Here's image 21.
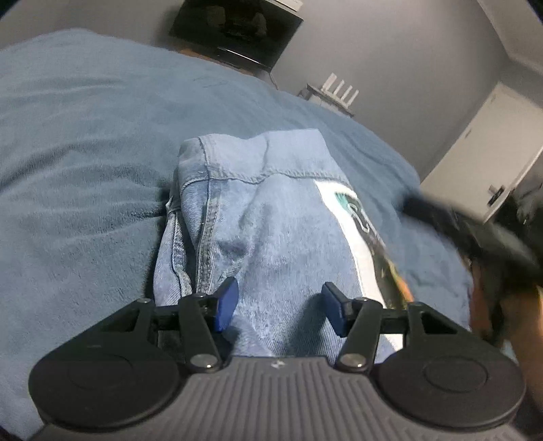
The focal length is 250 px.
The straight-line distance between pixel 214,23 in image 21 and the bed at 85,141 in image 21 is 1.447 meters.
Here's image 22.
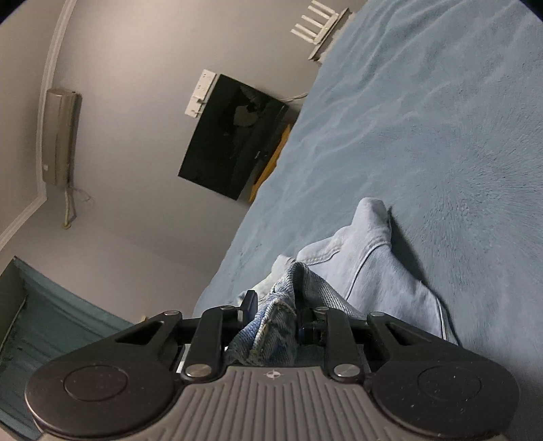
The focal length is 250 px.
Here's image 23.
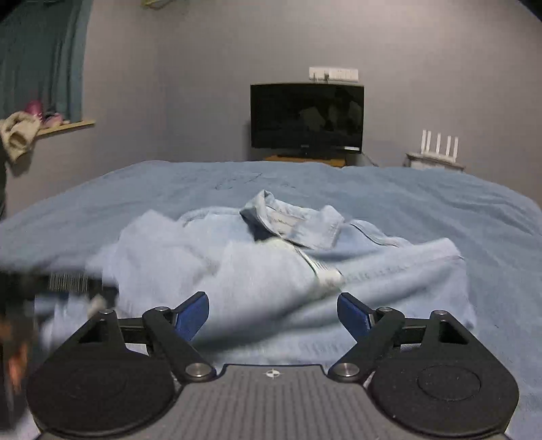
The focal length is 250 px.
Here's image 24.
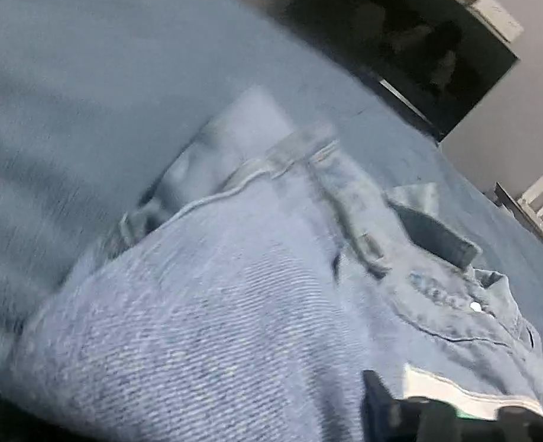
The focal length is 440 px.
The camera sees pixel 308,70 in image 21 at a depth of 1.600 meters.
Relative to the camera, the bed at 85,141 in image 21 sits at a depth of 0.276 meters.
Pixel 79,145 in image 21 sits 0.267 meters from the camera.
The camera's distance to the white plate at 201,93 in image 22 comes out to 1.463 meters.
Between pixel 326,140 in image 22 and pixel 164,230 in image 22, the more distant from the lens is pixel 164,230 in image 22.
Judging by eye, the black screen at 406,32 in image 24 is 1.420 meters from the camera.
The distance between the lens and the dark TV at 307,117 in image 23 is 1.510 meters.
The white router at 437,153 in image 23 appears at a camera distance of 1.414 meters.
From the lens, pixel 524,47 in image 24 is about 1.454 meters away.
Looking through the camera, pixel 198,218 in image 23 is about 0.471 meters away.
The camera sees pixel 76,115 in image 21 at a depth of 0.298 meters.
